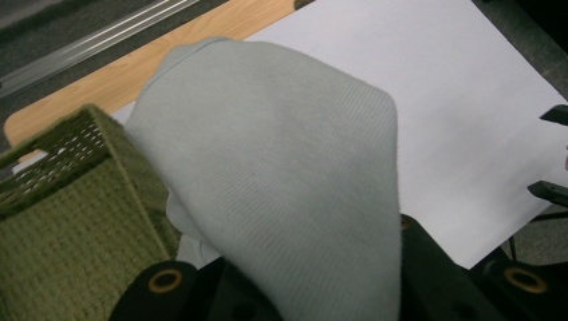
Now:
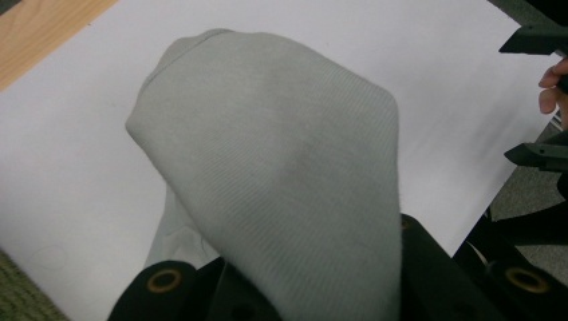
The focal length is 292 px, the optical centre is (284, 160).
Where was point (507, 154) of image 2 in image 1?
[528, 188]
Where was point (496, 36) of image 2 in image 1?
[543, 107]
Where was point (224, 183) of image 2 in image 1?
moved
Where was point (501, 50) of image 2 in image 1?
[542, 117]
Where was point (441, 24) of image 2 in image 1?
[498, 89]
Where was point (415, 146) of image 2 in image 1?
[459, 177]
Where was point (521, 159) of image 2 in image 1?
[539, 193]
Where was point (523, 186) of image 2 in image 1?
[556, 252]
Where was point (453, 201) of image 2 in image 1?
[481, 226]
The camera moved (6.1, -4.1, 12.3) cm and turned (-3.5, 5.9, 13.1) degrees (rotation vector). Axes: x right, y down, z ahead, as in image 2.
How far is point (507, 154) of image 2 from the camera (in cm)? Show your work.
Same point in image 1: (528, 188)
Lens distortion: small
Without the rotation = (528, 188) rotated by (3.5, -5.9, -13.1) degrees = (479, 120)
Disparity in y = 120 − 154 = -34 px
Pixels from centre = 120 − 160 = -40 px
Depth = (focal length × move down − pixels from centre × move ahead) / disparity = (292 × (-4.1) − (-40) × 12.3) / (-34) = (-1197.2 − (-492)) / (-34) = -705.2 / (-34) = 20.7 cm
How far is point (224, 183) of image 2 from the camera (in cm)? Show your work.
Same point in image 1: it moved, so can't triangulate
Depth ≈ 6.7 cm
